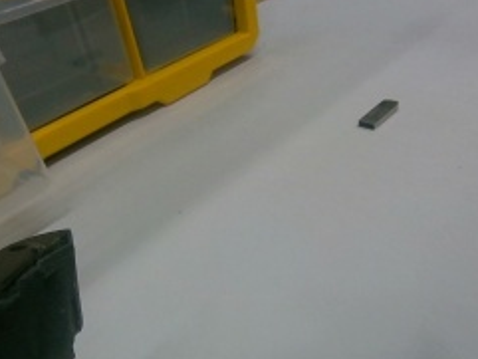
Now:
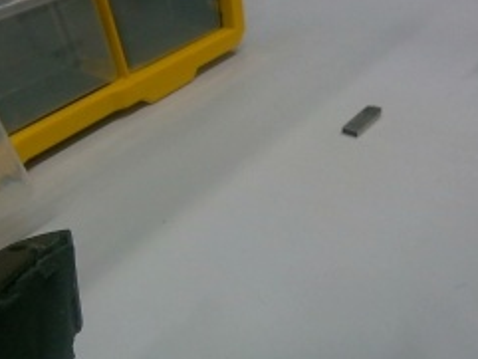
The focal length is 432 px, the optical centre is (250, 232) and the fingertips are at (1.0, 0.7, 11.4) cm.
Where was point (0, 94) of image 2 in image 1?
[20, 97]
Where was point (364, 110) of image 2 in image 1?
[380, 104]
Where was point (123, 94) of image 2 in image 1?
[140, 94]
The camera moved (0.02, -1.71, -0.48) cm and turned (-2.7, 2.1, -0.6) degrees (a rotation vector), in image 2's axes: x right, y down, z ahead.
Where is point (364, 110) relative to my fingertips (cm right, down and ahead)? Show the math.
Match in image 1: (380, 104)
Lens distortion: small
Corrected for the turn = (380, 104) rotated by (2.7, -2.1, 0.6) degrees = (366, 84)
Parallax in y = 84 − 110 = -26 px
Pixels from centre = 84 − 232 = -148 px
Depth = (focal length × move down − pixels from centre × move ahead) ÷ parallax = (432 × (-1.71) − (-148) × (-0.48)) ÷ (-26) = (-738.72 − 71.04) ÷ (-26) = -809.76 ÷ (-26) = 31.1 cm
Right of the camera = (x − centre x) × depth ÷ focal length = (364 − 250) × 31.1 ÷ 432 = 8.2 cm
Down from the camera = (y − centre y) × depth ÷ focal length = (110 − 232) × 31.1 ÷ 432 = -8.8 cm
Offset = (right, down, depth) − fingertips = (8.2, -8.8, 31.1) − (1.0, 0.7, 11.4) = (7.2, -9.5, 19.7) cm
If I closed now, would that point be between the fingertips? no
